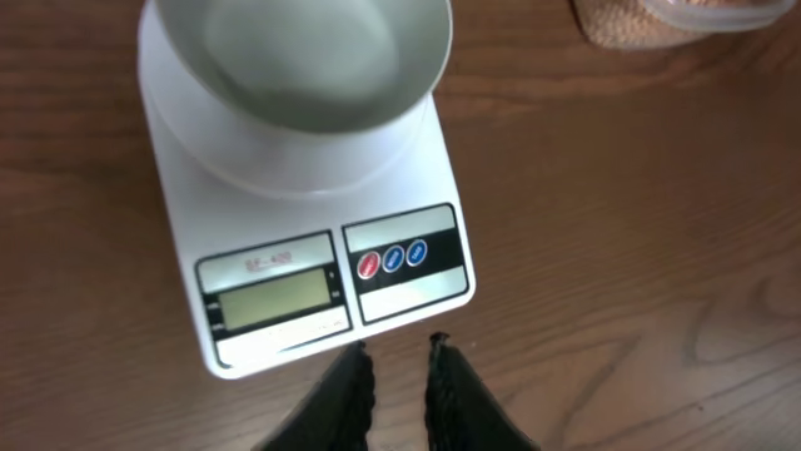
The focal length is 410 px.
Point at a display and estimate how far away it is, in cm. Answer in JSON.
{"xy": [259, 302], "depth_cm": 20.3}
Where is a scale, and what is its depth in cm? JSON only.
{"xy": [318, 221], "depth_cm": 21.4}
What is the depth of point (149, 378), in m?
0.199
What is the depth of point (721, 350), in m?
0.325
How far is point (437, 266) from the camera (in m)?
0.237
